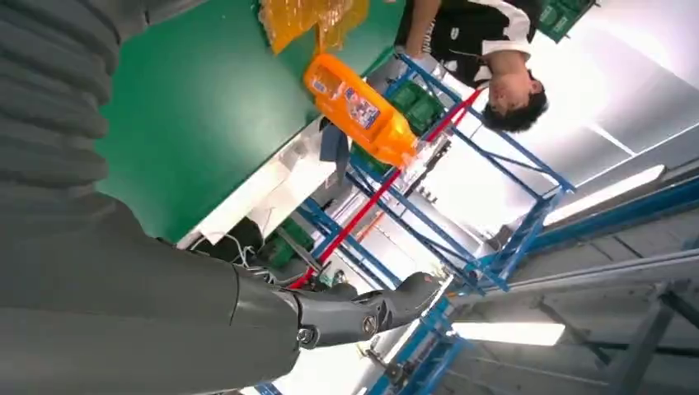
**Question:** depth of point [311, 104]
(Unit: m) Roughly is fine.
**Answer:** 0.84 meters

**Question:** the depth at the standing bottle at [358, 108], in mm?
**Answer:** 678 millimeters

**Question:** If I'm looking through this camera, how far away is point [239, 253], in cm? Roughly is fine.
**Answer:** 87 centimeters

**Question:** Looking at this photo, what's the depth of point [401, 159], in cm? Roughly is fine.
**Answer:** 71 centimeters

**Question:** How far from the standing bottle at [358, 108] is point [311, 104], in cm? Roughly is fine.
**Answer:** 20 centimeters

